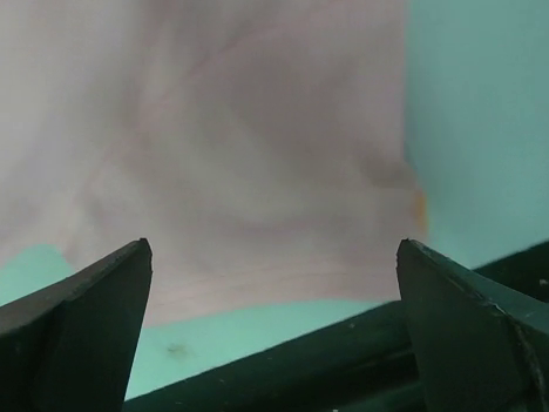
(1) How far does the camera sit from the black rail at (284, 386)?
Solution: 9.2 in
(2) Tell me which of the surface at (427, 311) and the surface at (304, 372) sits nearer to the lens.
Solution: the surface at (427, 311)
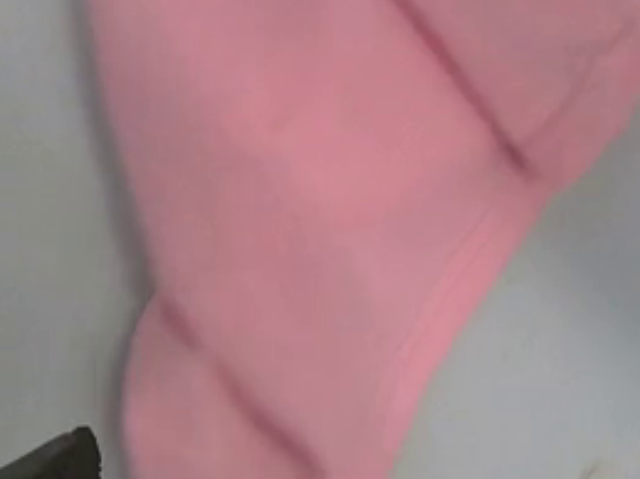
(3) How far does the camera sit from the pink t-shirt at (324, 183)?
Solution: 11.7 in
